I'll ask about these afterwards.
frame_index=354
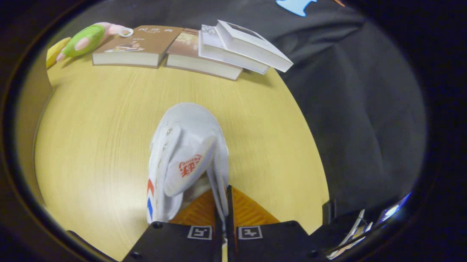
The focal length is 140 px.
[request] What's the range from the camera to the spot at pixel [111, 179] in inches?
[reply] 4.4
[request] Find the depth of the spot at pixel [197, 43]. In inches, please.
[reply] 11.3
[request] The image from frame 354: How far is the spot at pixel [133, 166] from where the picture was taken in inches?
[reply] 5.4
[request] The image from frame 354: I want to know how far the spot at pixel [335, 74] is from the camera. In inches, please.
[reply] 23.8
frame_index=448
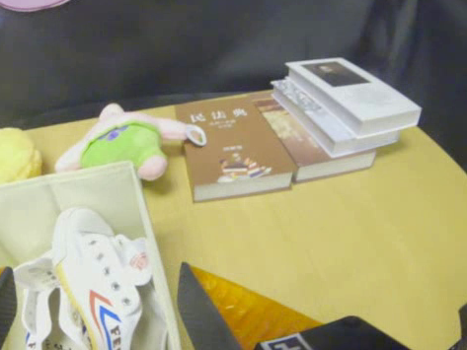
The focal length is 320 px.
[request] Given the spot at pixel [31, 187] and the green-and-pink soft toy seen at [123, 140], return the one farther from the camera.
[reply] green-and-pink soft toy seen at [123, 140]
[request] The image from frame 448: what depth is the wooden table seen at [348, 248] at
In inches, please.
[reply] 17.9
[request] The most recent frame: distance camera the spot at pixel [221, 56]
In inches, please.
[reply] 33.1
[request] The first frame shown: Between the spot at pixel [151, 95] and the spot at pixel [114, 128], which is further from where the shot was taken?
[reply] spot at pixel [151, 95]
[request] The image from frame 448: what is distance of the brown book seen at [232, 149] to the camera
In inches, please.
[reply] 22.0
